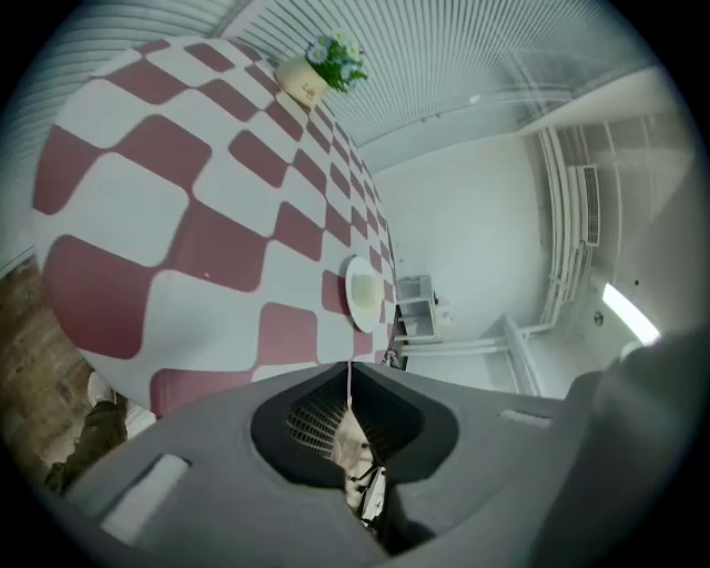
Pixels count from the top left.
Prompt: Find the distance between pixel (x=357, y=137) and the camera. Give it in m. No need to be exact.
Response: Around 0.86 metres.

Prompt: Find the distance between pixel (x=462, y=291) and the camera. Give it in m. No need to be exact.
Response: Around 2.55 metres.

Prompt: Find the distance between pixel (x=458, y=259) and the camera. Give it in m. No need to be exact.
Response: Around 2.34 metres.

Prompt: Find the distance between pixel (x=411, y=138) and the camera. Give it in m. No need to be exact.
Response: Around 1.08 metres.

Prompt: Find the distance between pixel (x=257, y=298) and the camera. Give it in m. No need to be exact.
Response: Around 0.15 metres.

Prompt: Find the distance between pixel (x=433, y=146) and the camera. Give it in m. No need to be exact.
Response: Around 1.44 metres.

